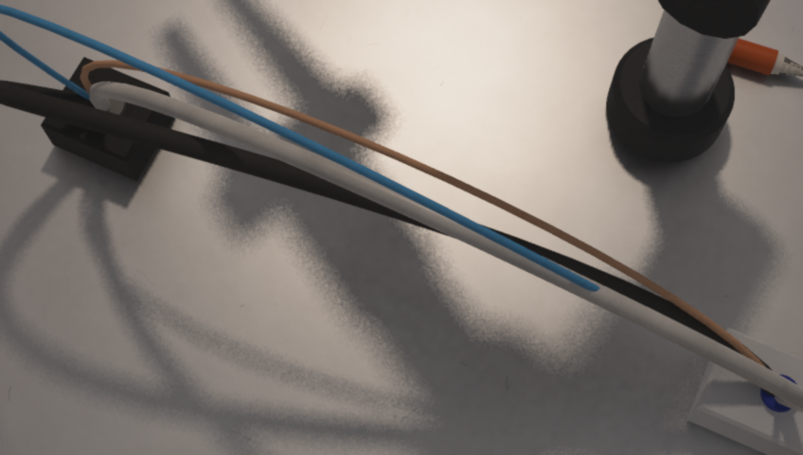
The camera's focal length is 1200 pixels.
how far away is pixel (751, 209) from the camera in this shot 73.7cm
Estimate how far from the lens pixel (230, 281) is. 72.2cm
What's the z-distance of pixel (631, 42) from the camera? 78.2cm
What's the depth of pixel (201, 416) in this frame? 69.2cm
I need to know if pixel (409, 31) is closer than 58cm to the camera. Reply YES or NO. NO
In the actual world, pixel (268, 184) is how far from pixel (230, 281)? 6.6cm
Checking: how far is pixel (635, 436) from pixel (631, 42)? 25.8cm
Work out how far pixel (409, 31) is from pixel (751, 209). 24.4cm
